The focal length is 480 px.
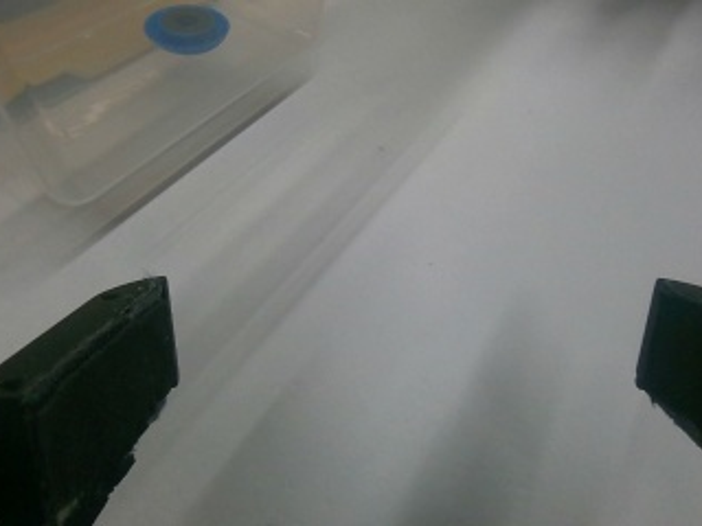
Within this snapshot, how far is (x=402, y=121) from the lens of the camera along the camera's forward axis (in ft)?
0.650

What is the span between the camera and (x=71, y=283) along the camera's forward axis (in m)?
0.146

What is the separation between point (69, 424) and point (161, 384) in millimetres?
22

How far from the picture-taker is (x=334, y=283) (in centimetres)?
15.1

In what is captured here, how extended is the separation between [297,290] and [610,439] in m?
0.099

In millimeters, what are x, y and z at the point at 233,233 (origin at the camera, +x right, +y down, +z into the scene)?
(-39, -10, 160)

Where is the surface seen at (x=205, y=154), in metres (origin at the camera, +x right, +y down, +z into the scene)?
(-0.055, -0.041, 0.180)

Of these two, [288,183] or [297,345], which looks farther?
[288,183]

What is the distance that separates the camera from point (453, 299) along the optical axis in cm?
15.1

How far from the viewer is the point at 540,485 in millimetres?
120

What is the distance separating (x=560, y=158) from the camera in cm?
19.1

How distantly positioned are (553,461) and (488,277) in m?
0.058

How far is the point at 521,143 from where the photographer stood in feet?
0.641

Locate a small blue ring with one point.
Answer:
(187,27)

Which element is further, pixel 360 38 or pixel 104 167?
pixel 360 38

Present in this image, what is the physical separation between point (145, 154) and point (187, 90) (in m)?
0.040

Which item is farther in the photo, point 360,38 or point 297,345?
point 360,38

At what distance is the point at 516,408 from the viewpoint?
0.131 m
